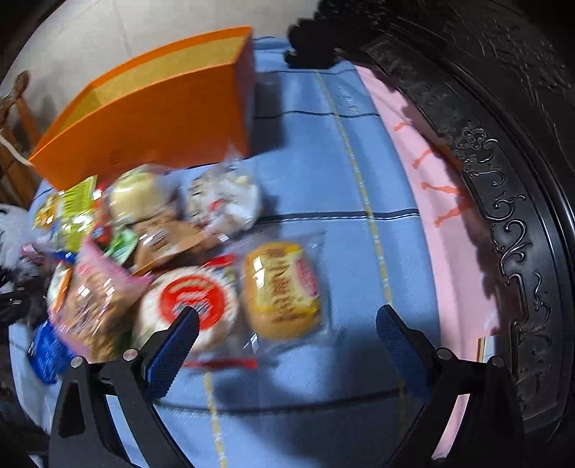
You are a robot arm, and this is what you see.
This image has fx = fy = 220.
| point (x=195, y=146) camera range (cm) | 20.2 |
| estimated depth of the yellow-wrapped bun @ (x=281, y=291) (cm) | 14.1 |
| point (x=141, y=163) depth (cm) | 20.6 |
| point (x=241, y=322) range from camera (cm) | 15.0 |
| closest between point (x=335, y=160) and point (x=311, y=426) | point (x=311, y=426) |
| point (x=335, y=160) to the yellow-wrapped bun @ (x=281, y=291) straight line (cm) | 16.4 |
